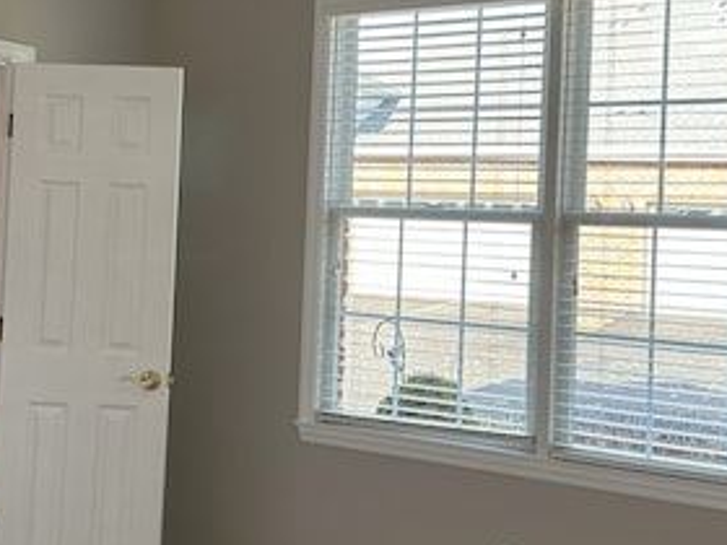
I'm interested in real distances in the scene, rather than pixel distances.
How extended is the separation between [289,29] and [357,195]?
0.69 m

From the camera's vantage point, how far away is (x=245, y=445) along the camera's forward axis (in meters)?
4.50

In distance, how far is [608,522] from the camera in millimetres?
3802

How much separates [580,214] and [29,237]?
186cm

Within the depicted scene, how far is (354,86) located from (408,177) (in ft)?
1.34

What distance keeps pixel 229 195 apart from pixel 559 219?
1.34 meters

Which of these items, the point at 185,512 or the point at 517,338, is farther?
the point at 185,512

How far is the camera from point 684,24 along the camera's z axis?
3656 mm

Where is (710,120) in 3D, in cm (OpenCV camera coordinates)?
(105, -46, 362)

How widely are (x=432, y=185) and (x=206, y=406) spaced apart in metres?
1.28

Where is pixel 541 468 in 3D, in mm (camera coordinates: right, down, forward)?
(570, 627, 3886)

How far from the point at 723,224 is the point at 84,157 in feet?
6.89

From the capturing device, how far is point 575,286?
3.85 m

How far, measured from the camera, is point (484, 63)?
4000 mm

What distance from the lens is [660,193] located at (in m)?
3.70

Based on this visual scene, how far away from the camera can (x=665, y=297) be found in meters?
3.69

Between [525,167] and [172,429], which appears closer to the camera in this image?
[525,167]

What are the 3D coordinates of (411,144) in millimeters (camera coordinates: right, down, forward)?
(168, -455, 4144)

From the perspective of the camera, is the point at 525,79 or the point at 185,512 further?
the point at 185,512

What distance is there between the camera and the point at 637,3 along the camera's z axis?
3.73 meters

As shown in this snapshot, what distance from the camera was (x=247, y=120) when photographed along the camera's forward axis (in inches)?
176
